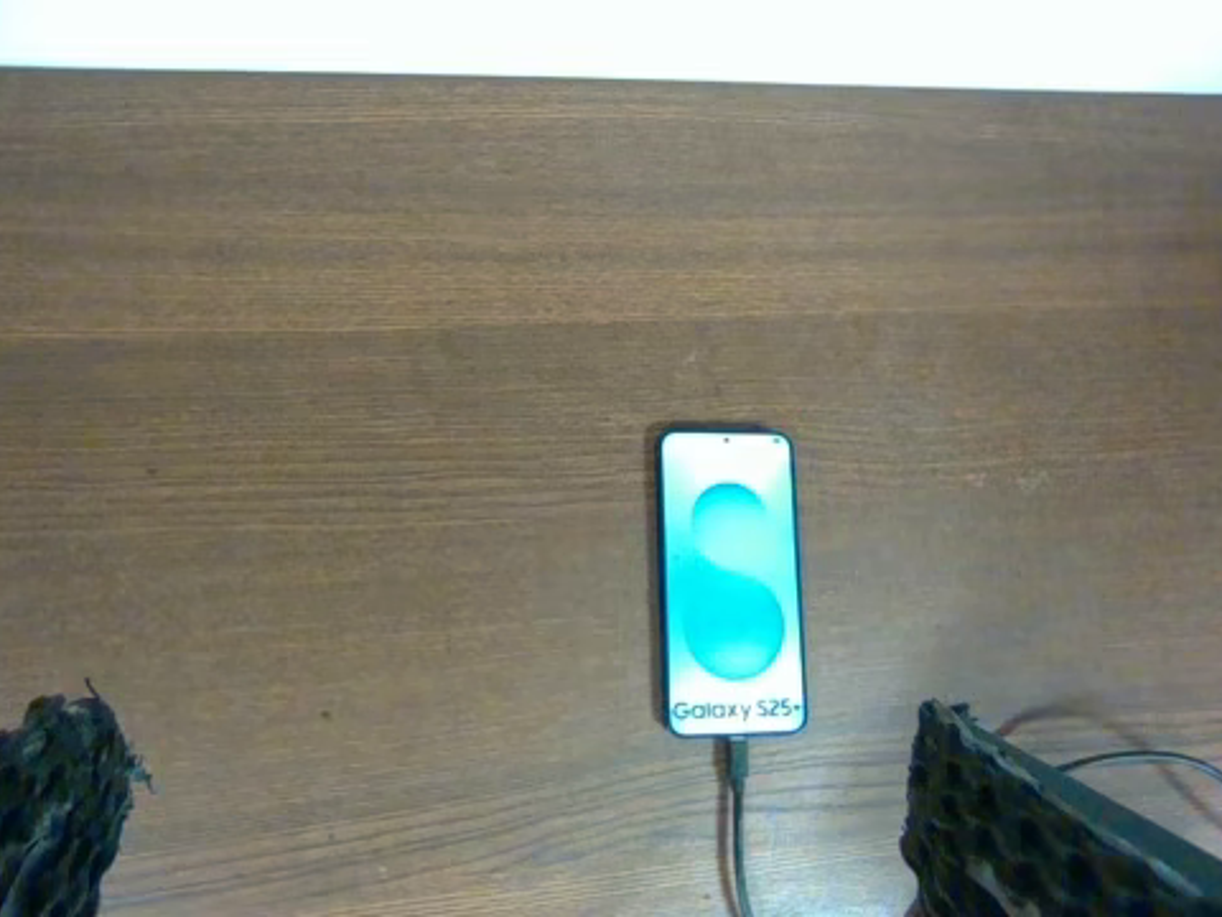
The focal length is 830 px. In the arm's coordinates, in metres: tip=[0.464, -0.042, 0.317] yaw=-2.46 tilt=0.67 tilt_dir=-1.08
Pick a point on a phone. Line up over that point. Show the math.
Phone: at (726, 523)
Spot straight below the gripper: (428, 657)
Gap right in the picture ~ 0.155 m
Gap up in the picture ~ 0.072 m
Picture right, in the arm's axes = (cos(yaw), sin(yaw)) = (cos(-2.46), sin(-2.46)) = (-0.777, -0.630)
Picture up, in the arm's axes = (-sin(yaw), cos(yaw)) = (0.630, -0.777)
Move = gap right * picture right + gap up * picture up = 0.155 * (-0.777, -0.630) + 0.072 * (0.630, -0.777) = (-0.075, -0.154) m
Target = tip + move = (0.464, -0.042) + (-0.075, -0.154) = (0.389, -0.196) m
Distance to move = sqrt((-0.075)**2 + (-0.154)**2) = 0.171 m
Lined up already (within 0.02 m)? 0.171 >= 0.02, so no
